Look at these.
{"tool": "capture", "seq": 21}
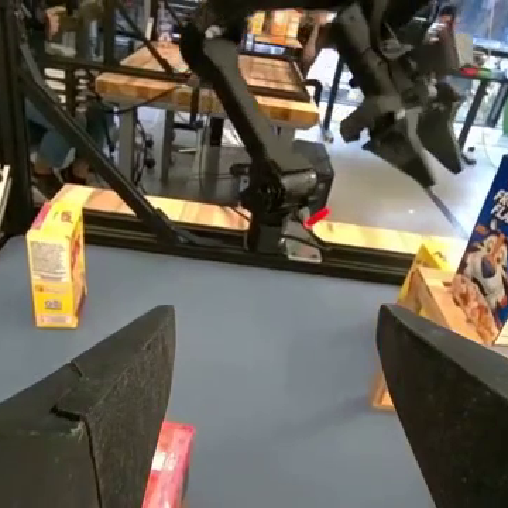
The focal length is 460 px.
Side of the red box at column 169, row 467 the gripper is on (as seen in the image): right
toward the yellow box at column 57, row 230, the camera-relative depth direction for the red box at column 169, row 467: farther
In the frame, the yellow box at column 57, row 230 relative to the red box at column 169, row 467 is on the left.
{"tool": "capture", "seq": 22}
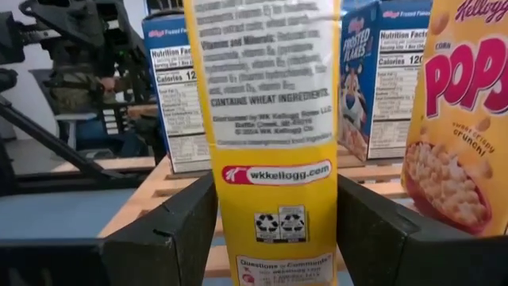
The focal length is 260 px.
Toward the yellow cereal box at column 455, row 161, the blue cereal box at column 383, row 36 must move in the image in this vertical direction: down.
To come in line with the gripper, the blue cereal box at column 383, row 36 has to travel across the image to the left.
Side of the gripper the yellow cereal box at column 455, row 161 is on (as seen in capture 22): right
